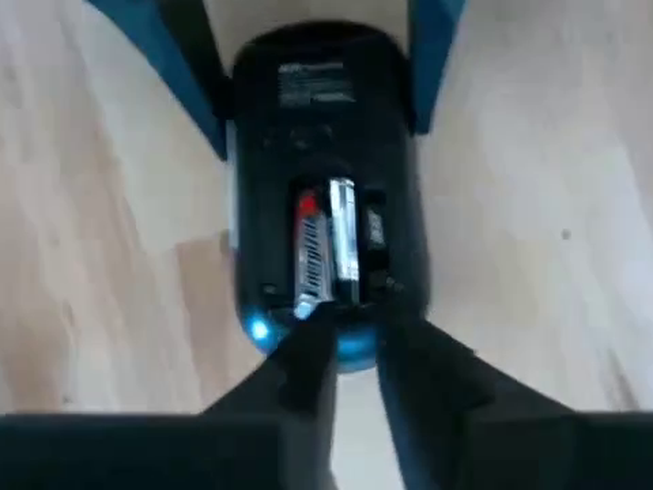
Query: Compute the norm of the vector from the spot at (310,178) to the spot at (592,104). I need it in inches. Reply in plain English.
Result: 4.0 inches or so.
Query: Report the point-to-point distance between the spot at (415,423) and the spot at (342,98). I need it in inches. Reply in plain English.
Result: Approximately 3.9 inches.
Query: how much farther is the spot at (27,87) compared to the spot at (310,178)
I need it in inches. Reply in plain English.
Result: Something like 1.6 inches.
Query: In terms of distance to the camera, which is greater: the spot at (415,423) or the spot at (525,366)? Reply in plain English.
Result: That's the spot at (525,366).
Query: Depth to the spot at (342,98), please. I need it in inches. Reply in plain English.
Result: Roughly 5.4 inches from the viewpoint.
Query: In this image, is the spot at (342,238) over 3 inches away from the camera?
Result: yes
